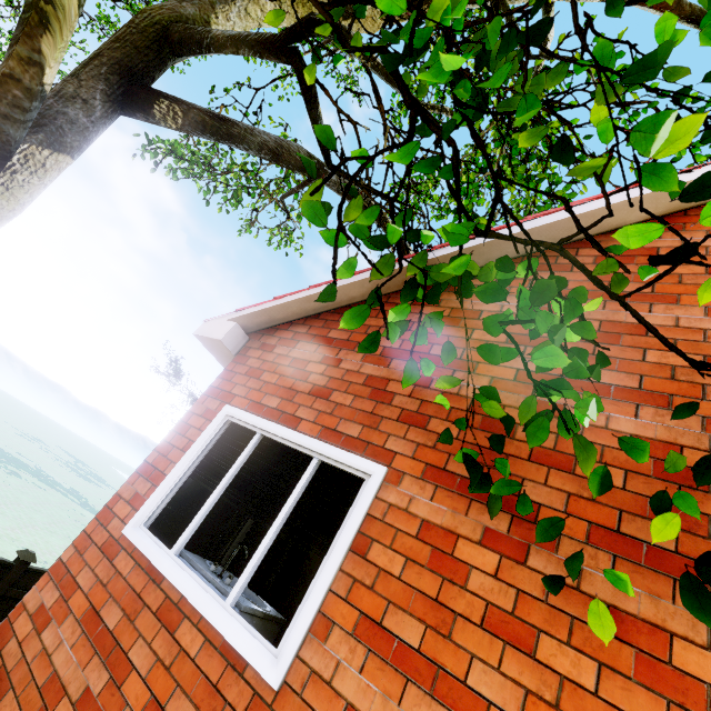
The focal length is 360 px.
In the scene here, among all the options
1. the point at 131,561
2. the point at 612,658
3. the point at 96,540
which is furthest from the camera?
the point at 96,540

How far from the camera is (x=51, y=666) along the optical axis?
2.55 metres

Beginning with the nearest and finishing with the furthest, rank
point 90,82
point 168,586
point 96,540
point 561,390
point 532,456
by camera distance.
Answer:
point 561,390, point 532,456, point 168,586, point 96,540, point 90,82

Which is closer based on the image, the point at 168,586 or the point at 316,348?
the point at 168,586

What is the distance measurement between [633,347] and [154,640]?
396 centimetres

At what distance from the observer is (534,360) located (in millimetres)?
1500

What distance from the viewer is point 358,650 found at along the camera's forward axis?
1.99m

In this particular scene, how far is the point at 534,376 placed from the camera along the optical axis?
2.75m

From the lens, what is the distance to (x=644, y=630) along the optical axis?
166 cm

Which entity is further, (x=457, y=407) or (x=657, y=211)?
(x=657, y=211)

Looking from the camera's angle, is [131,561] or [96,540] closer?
[131,561]

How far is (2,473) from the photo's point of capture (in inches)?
823

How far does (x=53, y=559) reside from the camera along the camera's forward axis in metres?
14.6

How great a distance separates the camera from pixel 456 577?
206 centimetres

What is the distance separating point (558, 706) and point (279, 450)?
2.46 m

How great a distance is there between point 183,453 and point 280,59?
4.19 metres

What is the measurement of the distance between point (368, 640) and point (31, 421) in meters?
73.2

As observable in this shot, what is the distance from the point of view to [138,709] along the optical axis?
85.5 inches

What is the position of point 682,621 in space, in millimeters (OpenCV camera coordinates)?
(1505, 1224, 1636)

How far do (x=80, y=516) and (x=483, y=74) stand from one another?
30057 millimetres

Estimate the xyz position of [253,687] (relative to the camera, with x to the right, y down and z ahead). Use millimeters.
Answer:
(-584, 1904, 2041)

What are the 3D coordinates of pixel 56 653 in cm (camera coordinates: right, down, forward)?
(-219, 218, 260)

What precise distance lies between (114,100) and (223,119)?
3.64ft
